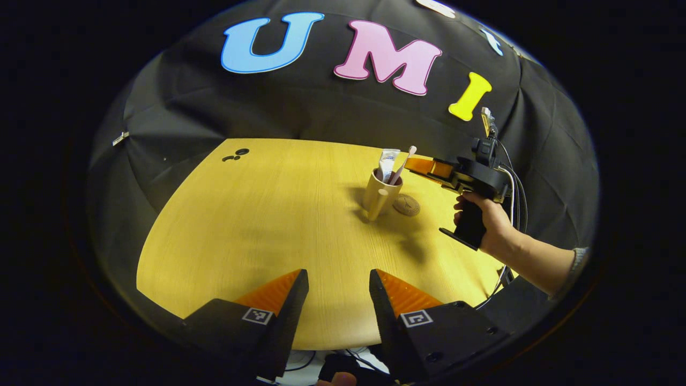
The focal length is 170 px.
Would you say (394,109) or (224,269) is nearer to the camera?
(224,269)

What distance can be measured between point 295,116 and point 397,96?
0.391 meters

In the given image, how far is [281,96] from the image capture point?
47.4cm

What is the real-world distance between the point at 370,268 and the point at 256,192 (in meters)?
0.345

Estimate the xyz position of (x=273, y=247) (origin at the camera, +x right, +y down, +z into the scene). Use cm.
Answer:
(-13.5, 11.1, 30.6)

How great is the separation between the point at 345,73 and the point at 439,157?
0.642 m

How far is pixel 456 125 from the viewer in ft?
1.949

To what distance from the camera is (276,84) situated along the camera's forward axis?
1.393 feet

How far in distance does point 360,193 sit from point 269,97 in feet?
1.617

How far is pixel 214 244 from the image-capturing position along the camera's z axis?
0.273 meters

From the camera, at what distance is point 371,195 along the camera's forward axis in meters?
0.400

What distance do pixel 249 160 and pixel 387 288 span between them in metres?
0.576

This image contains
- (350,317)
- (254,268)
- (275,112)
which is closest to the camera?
(350,317)

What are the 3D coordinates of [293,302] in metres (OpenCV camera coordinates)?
(-0.032, 0.078, 0.091)

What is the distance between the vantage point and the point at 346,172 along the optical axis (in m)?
0.547

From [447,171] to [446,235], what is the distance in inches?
10.33

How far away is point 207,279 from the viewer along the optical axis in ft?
0.696

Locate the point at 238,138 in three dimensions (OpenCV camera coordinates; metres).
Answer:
(-0.447, -0.294, 0.604)

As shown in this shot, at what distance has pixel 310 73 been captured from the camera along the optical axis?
41.1cm

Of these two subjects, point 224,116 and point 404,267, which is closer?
point 404,267

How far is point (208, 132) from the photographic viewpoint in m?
0.502

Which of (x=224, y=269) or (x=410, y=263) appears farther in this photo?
(x=410, y=263)

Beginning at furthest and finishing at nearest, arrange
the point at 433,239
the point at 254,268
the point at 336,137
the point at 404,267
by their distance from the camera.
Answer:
1. the point at 336,137
2. the point at 433,239
3. the point at 404,267
4. the point at 254,268
